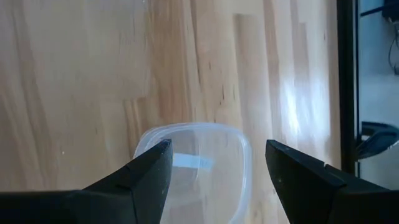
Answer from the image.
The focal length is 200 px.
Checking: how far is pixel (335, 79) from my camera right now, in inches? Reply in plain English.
Maybe 11.5 in.

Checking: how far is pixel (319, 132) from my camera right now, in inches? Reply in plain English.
Maybe 11.1 in.

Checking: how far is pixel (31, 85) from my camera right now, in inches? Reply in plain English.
Maybe 5.3 in.

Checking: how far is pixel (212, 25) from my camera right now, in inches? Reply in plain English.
Maybe 7.7 in.

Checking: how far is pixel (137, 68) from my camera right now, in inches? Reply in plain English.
Maybe 6.6 in.

